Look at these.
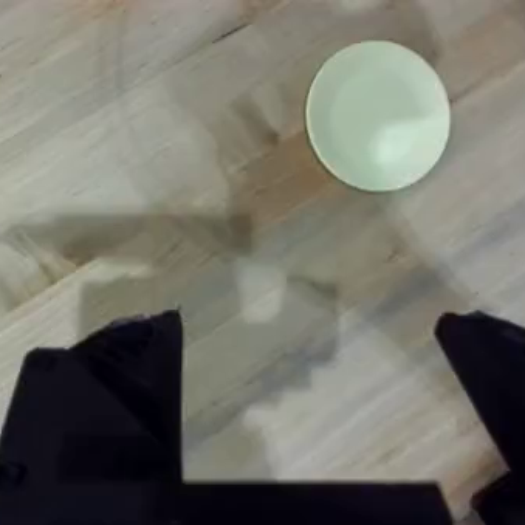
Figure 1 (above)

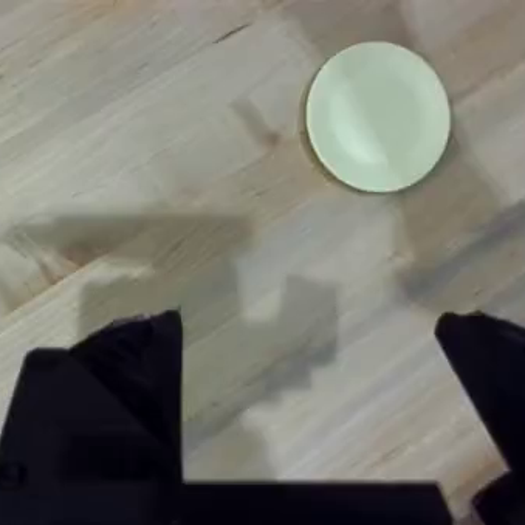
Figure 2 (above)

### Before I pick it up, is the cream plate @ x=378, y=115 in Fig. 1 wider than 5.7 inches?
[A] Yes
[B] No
B

